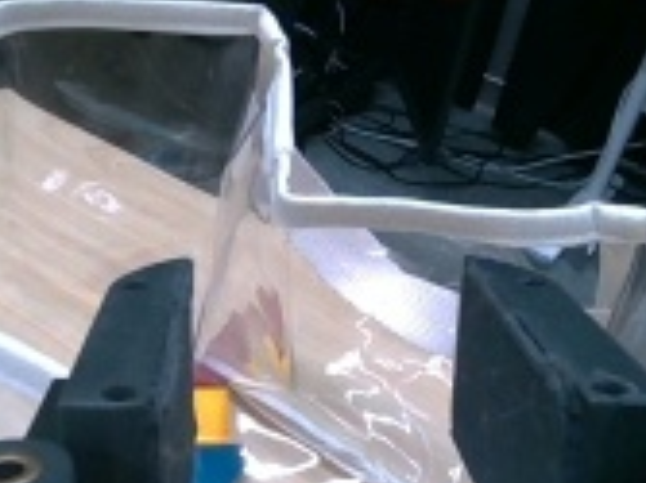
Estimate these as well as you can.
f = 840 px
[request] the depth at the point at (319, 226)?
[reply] 0.229 m
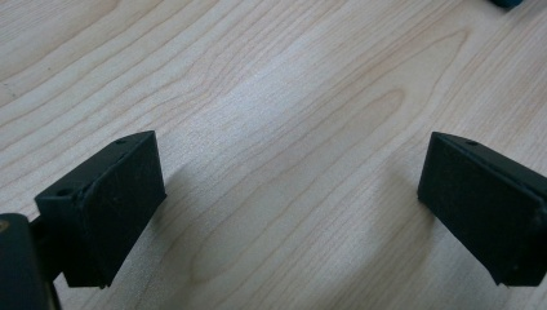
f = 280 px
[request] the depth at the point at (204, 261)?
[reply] 0.088 m
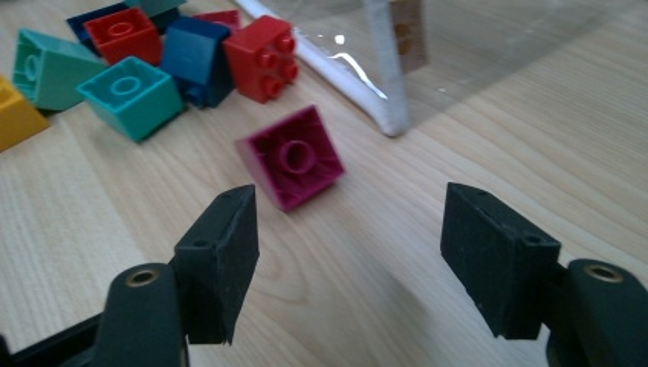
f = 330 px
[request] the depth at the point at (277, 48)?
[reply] 0.168 m
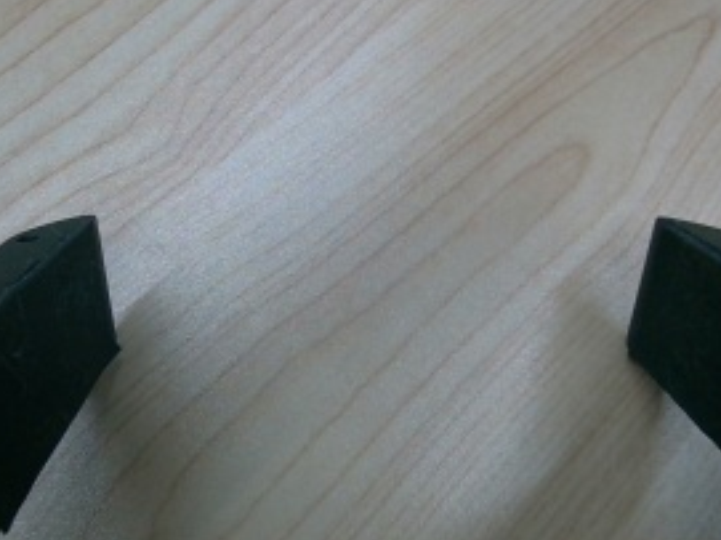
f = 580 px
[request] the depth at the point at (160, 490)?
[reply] 0.087 m
